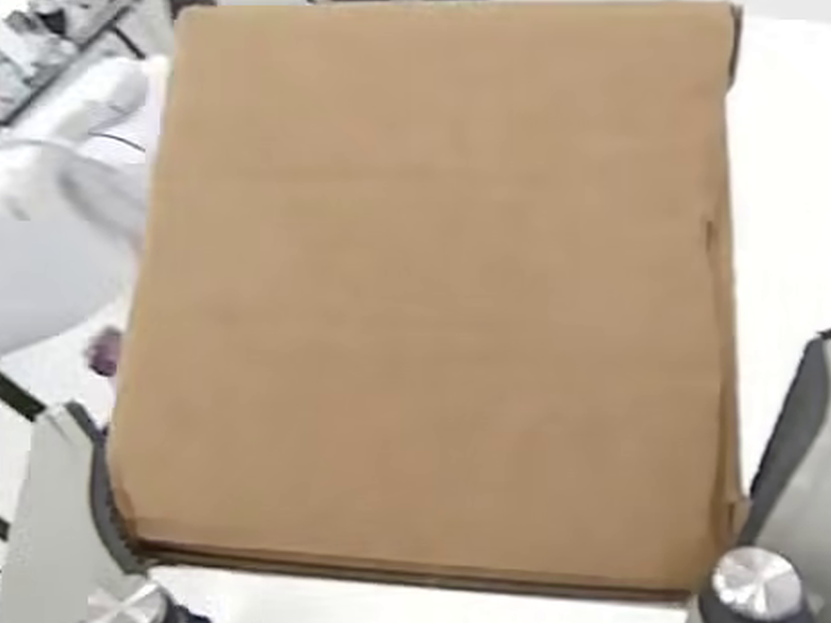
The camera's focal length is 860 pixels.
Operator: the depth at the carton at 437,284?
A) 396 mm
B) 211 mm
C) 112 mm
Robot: C
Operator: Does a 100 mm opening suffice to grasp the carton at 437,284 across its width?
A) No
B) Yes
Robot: B
